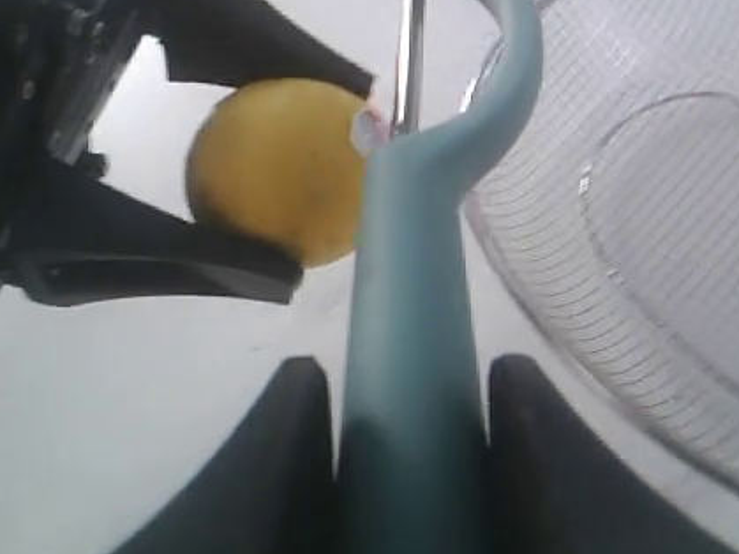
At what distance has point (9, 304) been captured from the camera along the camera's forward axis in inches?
21.11

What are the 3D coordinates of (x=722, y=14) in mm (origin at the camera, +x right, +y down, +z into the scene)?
(178, -132, 427)

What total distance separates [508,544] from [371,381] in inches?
1.01

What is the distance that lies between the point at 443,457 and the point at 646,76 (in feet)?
1.262

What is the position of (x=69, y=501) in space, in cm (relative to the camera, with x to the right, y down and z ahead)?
(-15.3, 11.4, 46.5)

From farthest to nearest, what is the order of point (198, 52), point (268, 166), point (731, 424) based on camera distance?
point (731, 424) → point (198, 52) → point (268, 166)

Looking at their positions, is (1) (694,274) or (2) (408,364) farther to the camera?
(1) (694,274)

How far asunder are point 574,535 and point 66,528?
17.01 inches

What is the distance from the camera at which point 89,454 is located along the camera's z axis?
0.473m

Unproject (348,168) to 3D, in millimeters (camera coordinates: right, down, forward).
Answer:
(-6, -32, 253)

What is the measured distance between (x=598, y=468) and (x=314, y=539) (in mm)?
35

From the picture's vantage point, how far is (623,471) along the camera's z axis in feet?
0.274

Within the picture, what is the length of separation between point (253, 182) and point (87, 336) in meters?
0.297

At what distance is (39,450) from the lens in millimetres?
484

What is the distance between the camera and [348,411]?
0.112m

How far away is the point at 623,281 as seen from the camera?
407 millimetres

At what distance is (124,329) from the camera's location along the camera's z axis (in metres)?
0.501

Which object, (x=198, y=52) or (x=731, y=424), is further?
(x=731, y=424)

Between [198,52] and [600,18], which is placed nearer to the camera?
[198,52]

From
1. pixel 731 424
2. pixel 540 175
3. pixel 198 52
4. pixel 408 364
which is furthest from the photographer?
pixel 540 175

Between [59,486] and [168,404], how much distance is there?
0.068 metres

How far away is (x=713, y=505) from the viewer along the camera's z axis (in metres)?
0.362

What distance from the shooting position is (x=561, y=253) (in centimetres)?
42.3
